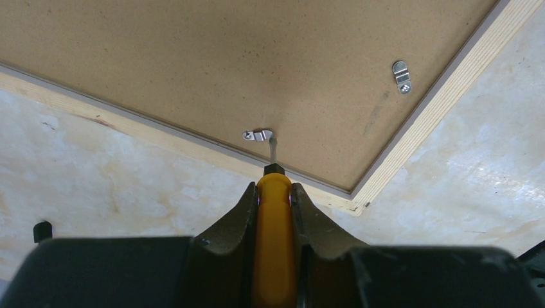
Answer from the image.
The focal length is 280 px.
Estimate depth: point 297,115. ~19.5 centimetres
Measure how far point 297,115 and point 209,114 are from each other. ~6.4 centimetres
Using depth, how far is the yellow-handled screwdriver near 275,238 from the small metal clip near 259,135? ~11.6 centimetres
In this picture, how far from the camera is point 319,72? ~17.6 centimetres
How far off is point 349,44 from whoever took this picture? ~16.4 centimetres
